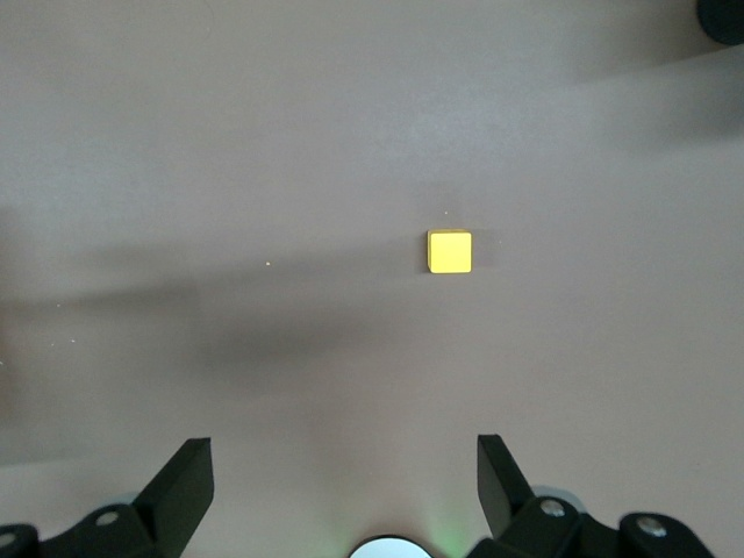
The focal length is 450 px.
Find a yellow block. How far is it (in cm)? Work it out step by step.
Position in the image: (451, 251)
Edges: (427, 251), (472, 251)
Apparent size = 472 - 427 = 45 px
True size: about 5.5 cm
Depth = focal length * true size / apparent size = 450 * 5.5 / 45 = 55.0 cm
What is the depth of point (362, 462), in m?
0.671
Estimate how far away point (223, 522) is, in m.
0.704
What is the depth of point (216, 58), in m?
0.554
